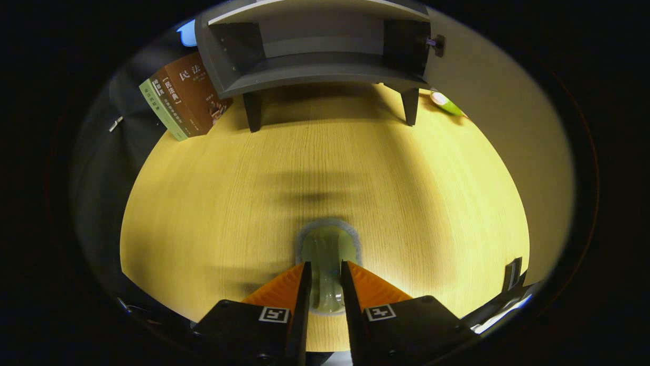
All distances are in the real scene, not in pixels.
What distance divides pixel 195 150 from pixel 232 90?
0.20 metres

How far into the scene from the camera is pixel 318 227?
18.2 centimetres

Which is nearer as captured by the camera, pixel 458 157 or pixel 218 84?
pixel 218 84

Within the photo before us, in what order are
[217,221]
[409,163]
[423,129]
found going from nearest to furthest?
[217,221]
[409,163]
[423,129]

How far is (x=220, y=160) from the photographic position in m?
0.28

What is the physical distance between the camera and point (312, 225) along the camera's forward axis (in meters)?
0.19

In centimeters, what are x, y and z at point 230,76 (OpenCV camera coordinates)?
(-15.8, -20.8, 20.5)

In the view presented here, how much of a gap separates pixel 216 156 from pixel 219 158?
0.01 meters

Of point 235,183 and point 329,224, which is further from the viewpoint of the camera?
point 235,183

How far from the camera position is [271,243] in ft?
0.62

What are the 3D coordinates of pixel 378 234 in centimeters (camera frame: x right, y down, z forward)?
(6.2, 6.8, 18.7)

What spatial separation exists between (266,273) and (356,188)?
0.548ft

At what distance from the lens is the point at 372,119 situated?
0.31 metres

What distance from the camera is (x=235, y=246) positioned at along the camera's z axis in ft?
0.61

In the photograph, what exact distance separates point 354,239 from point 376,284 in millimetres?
85

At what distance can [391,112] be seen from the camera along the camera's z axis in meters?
0.33

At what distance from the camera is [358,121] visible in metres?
0.31

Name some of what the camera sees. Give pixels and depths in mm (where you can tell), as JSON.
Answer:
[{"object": "cabinet", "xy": [320, 53]}, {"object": "book", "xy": [186, 98]}, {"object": "tabletop", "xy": [203, 207], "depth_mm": 224}]
